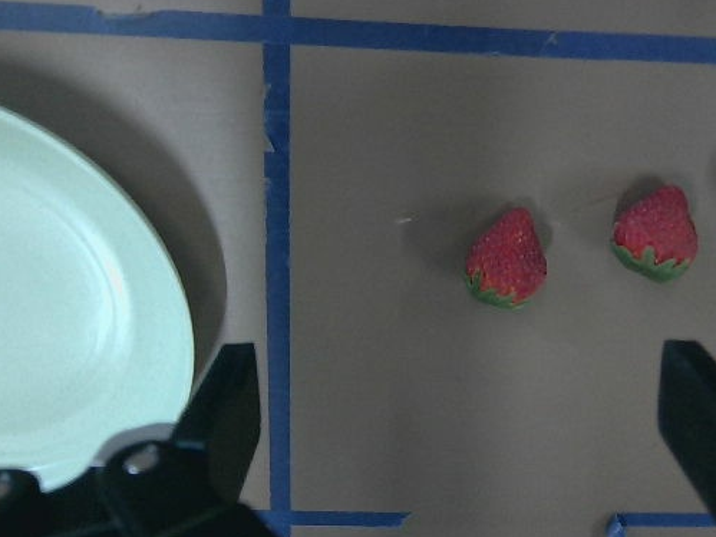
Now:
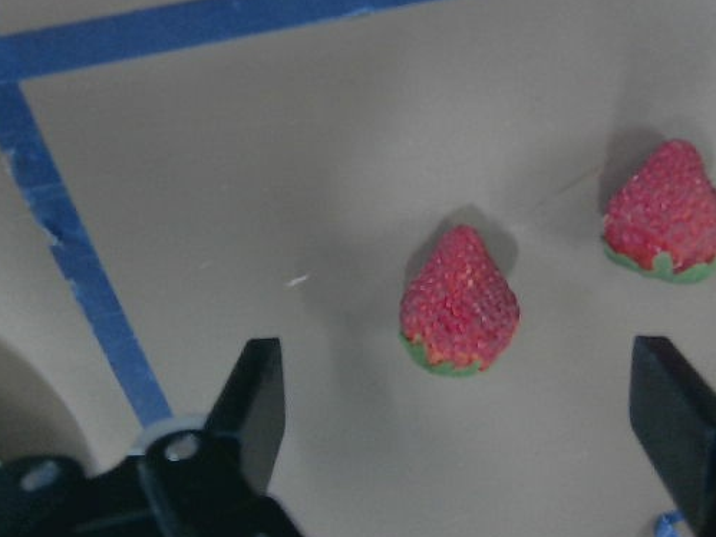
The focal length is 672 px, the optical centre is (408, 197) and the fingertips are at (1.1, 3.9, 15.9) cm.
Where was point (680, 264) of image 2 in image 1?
[659, 258]
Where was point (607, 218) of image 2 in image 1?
[617, 224]
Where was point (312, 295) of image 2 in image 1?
[410, 232]
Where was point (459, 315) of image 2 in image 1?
[509, 256]
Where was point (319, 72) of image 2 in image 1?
[460, 83]
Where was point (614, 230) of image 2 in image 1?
[621, 230]
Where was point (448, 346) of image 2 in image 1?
[497, 276]
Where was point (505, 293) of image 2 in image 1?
[540, 256]
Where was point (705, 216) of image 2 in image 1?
[681, 230]
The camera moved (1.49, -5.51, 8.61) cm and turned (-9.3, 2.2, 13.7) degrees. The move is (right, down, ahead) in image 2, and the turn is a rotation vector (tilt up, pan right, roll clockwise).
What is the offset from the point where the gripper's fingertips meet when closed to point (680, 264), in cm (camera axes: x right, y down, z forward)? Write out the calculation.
In image 1: (659, 258)
Lens distortion: small
With the camera's turn undone = (659, 258) rotated by (9.3, -2.2, -13.7) degrees = (626, 92)
Parallax in y = 92 - 264 = -172 px
Pixels from centre = 92 - 197 = -105 px
Depth = (focal length × move down - pixels from centre × move ahead) / parallax = (672 × (-5.51) - (-105) × 8.61) / (-172) = (-3702.72 - (-904.05)) / (-172) = -2798.67 / (-172) = 16.3 cm
Right of the camera = (x - centre x) × depth / focal length = (680 - 408) × 16.3 / 672 = 6.6 cm
Down from the camera = (y - centre y) × depth / focal length = (264 - 197) × 16.3 / 672 = 1.6 cm
Offset = (right, down, depth) - fingertips = (6.6, 1.6, 16.3) - (1.1, 3.9, 15.9) = (5.5, -2.3, 0.4) cm
Would the fingertips close on that exact spot? no
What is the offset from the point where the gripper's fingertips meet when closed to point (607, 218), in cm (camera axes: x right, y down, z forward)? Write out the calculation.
In image 1: (617, 224)
Lens distortion: small
With the camera's turn undone = (617, 224) rotated by (9.3, -2.2, -13.7) degrees = (579, 68)
Parallax in y = 68 - 218 = -150 px
Pixels from centre = 68 - 197 = -129 px
Depth = (focal length × move down - pixels from centre × move ahead) / parallax = (672 × (-5.51) - (-129) × 8.61) / (-150) = (-3702.72 - (-1110.69)) / (-150) = -2592.03 / (-150) = 17.3 cm
Right of the camera = (x - centre x) × depth / focal length = (607 - 408) × 17.3 / 672 = 5.1 cm
Down from the camera = (y - centre y) × depth / focal length = (218 - 197) × 17.3 / 672 = 0.5 cm
Offset = (right, down, depth) - fingertips = (5.1, 0.5, 17.3) - (1.1, 3.9, 15.9) = (4.0, -3.4, 1.4) cm
Would the fingertips close on that exact spot? no
